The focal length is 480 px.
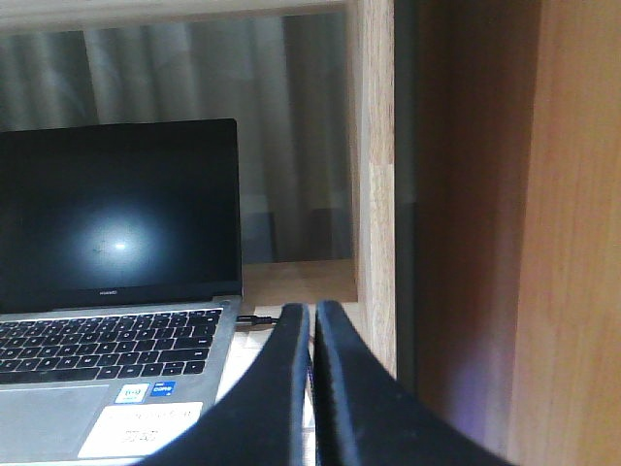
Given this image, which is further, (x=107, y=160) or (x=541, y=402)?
(x=107, y=160)

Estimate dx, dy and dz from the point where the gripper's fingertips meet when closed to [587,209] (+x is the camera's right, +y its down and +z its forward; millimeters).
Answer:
(183, -36, 204)

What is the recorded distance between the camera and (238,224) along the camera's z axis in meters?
0.576

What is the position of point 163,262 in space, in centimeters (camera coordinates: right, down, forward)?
(-17.4, 5.2, 56.5)

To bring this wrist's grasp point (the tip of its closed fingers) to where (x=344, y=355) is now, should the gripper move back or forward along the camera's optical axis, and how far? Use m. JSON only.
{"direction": "back", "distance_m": 0.030}

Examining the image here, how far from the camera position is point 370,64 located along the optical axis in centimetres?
30.8

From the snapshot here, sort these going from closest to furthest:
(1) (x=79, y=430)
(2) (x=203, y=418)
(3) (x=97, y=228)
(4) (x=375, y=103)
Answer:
(2) (x=203, y=418)
(4) (x=375, y=103)
(1) (x=79, y=430)
(3) (x=97, y=228)

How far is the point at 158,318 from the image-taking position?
52.5 cm

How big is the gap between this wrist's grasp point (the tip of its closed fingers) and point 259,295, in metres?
0.492

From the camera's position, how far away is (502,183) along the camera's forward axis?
0.438 metres

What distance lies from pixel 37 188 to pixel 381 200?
44.4 cm

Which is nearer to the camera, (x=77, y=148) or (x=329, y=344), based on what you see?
(x=329, y=344)

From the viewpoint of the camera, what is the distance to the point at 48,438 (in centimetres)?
35.2

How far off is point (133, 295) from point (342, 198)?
0.318m

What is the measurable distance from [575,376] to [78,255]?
20.31 inches

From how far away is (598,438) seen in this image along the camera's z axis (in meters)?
0.315

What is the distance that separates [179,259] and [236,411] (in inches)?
20.29

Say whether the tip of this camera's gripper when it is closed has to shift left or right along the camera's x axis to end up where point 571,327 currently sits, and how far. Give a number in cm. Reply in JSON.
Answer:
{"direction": "right", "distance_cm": 17.5}

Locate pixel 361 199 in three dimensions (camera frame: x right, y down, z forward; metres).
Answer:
(0.041, -0.016, 0.399)

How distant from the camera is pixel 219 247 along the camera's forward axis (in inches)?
22.28

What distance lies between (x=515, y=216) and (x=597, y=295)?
0.119 meters

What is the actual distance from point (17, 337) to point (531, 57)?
0.560m

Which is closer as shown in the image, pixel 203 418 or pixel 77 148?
pixel 203 418

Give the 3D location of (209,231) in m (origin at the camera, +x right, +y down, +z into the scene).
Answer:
(-0.121, 0.016, 0.567)

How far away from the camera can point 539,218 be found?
374mm

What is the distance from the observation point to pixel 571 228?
0.337 metres

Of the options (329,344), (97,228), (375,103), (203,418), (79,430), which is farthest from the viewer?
(97,228)
